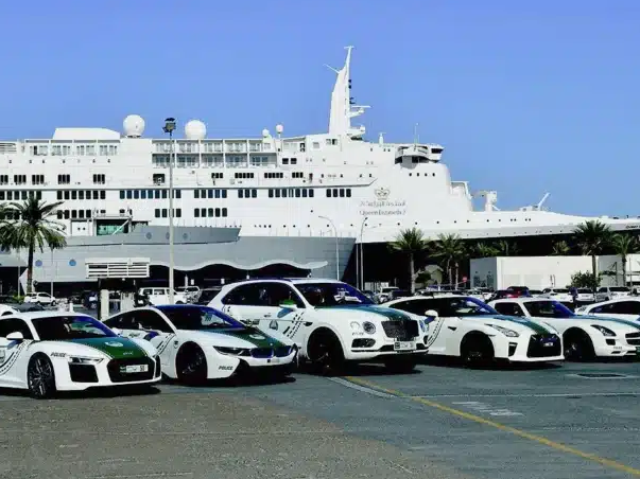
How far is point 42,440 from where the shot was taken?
381 inches

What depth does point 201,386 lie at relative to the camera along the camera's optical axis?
15565 mm

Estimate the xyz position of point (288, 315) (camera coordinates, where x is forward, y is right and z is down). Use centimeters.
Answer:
(1730, -55, 132)

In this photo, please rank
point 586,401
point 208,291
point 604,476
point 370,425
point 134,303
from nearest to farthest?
1. point 604,476
2. point 370,425
3. point 586,401
4. point 208,291
5. point 134,303

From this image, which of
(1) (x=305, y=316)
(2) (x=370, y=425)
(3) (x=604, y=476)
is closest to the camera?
(3) (x=604, y=476)

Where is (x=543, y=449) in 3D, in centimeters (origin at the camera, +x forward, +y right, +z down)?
(880, 199, 188)

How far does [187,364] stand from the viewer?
1558 cm

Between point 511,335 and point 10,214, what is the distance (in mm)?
67068

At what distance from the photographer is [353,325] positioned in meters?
16.2

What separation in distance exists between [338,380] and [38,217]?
61103 mm

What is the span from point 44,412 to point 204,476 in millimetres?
5093

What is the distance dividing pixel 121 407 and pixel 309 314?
16.3 ft

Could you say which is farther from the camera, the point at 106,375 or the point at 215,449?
the point at 106,375

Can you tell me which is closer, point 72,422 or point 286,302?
point 72,422

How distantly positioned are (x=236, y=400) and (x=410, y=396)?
7.76ft

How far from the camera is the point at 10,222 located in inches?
3141

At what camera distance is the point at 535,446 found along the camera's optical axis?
8984 mm

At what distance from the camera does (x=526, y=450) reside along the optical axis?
28.7 ft

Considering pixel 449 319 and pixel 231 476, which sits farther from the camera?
pixel 449 319

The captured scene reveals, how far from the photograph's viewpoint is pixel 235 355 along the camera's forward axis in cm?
1490

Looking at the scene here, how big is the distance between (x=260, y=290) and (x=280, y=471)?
10.6 metres

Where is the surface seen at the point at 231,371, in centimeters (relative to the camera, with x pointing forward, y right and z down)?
(1491, -132, 199)

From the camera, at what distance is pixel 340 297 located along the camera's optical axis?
690 inches
